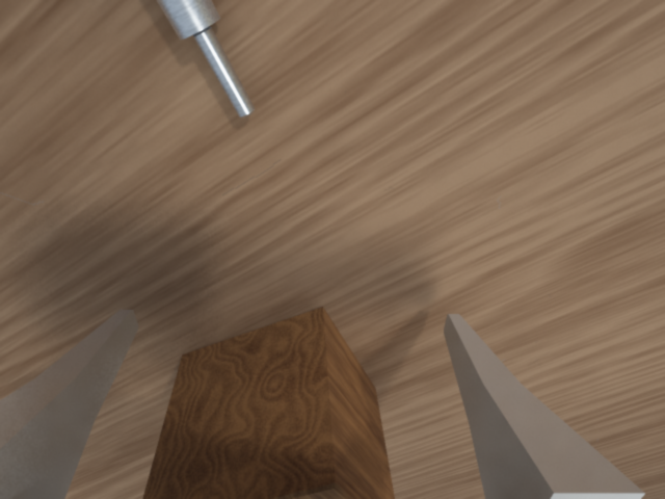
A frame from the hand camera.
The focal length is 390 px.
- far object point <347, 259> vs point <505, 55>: point <347, 259>
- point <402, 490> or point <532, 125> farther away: point <402, 490>
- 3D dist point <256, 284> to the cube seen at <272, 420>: 4.0 centimeters
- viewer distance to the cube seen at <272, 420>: 10.7 centimeters
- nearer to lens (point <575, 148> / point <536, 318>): point <575, 148>
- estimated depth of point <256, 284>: 12.4 centimeters
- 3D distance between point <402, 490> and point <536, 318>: 15.9 centimeters
